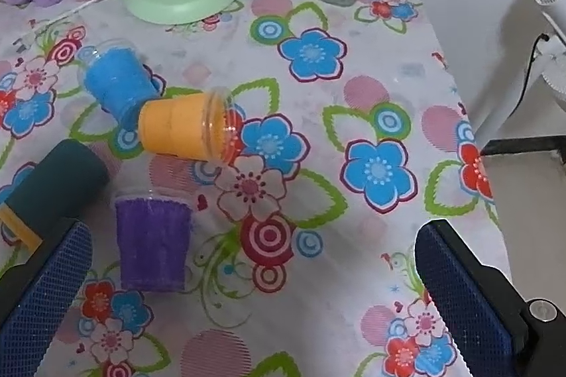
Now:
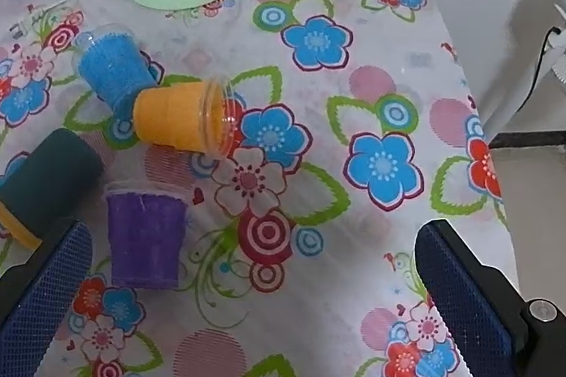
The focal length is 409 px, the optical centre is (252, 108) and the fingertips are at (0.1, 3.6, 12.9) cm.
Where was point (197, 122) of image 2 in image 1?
[200, 132]
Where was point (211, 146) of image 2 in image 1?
[214, 154]
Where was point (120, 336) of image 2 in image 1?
[129, 338]
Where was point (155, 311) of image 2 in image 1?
[162, 312]
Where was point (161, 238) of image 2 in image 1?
[167, 243]
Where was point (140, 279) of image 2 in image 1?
[147, 282]
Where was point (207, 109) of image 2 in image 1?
[209, 119]
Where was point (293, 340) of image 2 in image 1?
[296, 338]
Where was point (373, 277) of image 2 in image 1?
[371, 276]
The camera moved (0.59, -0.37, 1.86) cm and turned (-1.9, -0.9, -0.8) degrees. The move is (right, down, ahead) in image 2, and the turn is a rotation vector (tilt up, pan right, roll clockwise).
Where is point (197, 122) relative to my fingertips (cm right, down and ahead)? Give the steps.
Match in image 1: (200, 132)
Lens distortion: small
With the camera's turn undone = (200, 132) rotated by (1.9, 0.9, 0.8) degrees = (206, 118)
Parallax in x = 206 - 197 = 9 px, too small to triangulate
Estimated depth ~ 34.9 cm
Right of the camera = (x - centre x) * depth / focal length = (197 - 252) * 34.9 / 409 = -4.7 cm
Down from the camera = (y - centre y) * depth / focal length = (122 - 108) * 34.9 / 409 = 1.2 cm
Offset = (right, down, depth) - fingertips = (-4.7, 1.2, 34.9) - (0.1, 3.6, 12.9) = (-4.8, -2.4, 22.0) cm
Would closing now pinch that exact spot? no
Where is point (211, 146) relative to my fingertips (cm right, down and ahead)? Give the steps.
Match in image 1: (214, 154)
Lens distortion: small
With the camera's turn undone = (214, 154) rotated by (1.9, 0.9, 0.8) degrees = (220, 140)
Parallax in x = 220 - 211 = 9 px, too small to triangulate
Estimated depth ~ 37.0 cm
Right of the camera = (x - centre x) * depth / focal length = (211 - 252) * 37.0 / 409 = -3.7 cm
Down from the camera = (y - centre y) * depth / focal length = (146 - 108) * 37.0 / 409 = 3.4 cm
Offset = (right, down, depth) - fingertips = (-3.7, 3.4, 37.0) - (0.1, 3.6, 12.9) = (-3.8, -0.2, 24.1) cm
Would closing now pinch that exact spot? no
